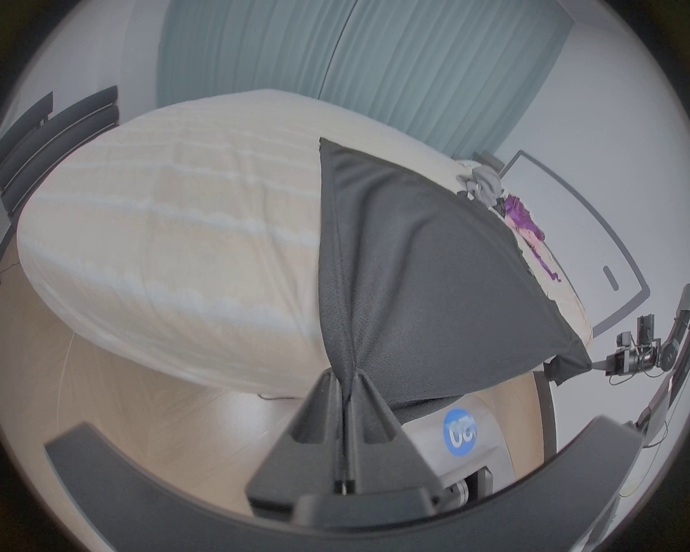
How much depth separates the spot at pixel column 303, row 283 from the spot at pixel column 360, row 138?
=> 0.329 m
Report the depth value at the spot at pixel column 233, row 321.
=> 0.114 m
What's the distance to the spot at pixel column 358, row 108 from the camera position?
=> 1.187 m
